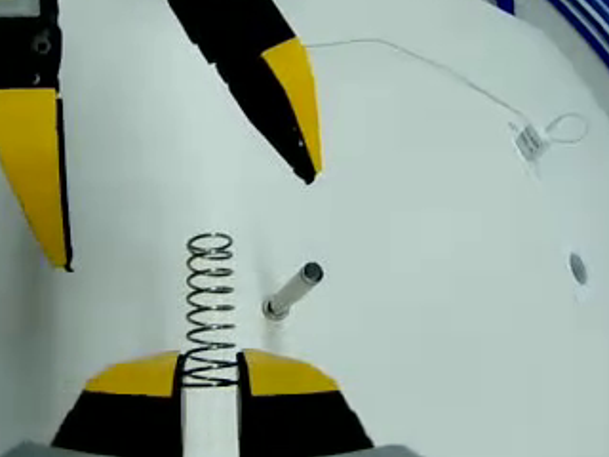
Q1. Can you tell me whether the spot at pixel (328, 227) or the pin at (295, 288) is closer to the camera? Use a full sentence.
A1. Looking at the spot at pixel (328, 227) and the pin at (295, 288), what sits nearer the lens is the pin at (295, 288).

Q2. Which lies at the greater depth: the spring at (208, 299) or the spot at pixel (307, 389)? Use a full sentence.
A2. Comparing the spot at pixel (307, 389) and the spring at (208, 299), the more distant object is the spring at (208, 299).

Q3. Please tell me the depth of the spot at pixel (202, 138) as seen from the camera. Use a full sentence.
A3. The camera is separated from the spot at pixel (202, 138) by 29.1 centimeters.

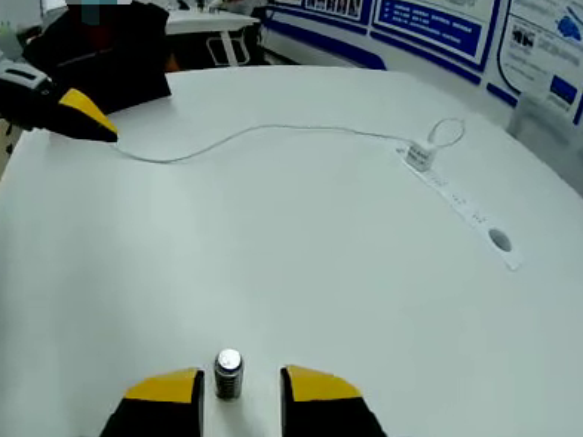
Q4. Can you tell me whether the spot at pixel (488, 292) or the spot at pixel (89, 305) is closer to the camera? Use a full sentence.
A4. Looking at the spot at pixel (488, 292) and the spot at pixel (89, 305), what sits nearer the lens is the spot at pixel (89, 305).

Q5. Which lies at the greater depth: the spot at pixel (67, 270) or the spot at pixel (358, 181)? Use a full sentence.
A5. Comparing the spot at pixel (358, 181) and the spot at pixel (67, 270), the more distant object is the spot at pixel (358, 181).

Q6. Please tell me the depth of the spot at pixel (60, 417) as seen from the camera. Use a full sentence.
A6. The camera is separated from the spot at pixel (60, 417) by 13.1 centimeters.

